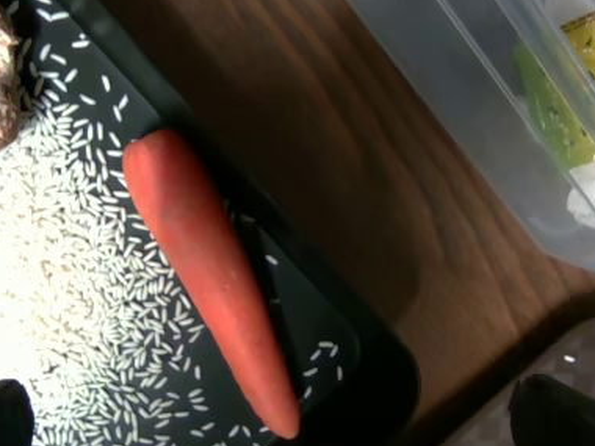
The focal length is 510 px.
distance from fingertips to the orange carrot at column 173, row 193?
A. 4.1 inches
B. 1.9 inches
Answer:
A
